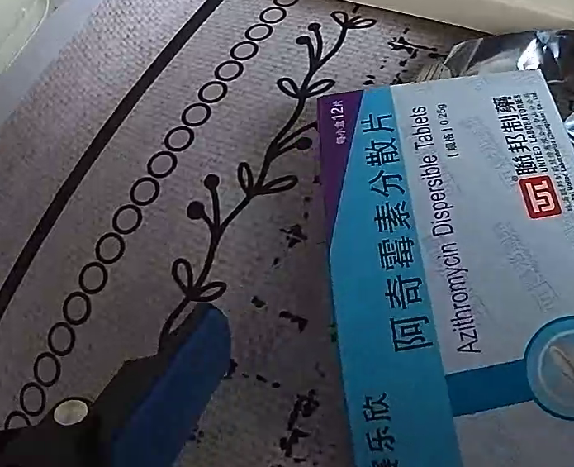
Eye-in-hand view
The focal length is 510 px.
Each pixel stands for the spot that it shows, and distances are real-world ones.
I'm wondering how far the spot at <563, 135> is from the spot at <525, 347>. 5.3 cm
distance camera the spot at <206, 396> 10.7 cm
Camera distance of the spot at <525, 347>? 9.3 cm
Which one is farther, camera-wise: the spot at <452, 3> or the spot at <63, 183>? The spot at <63, 183>
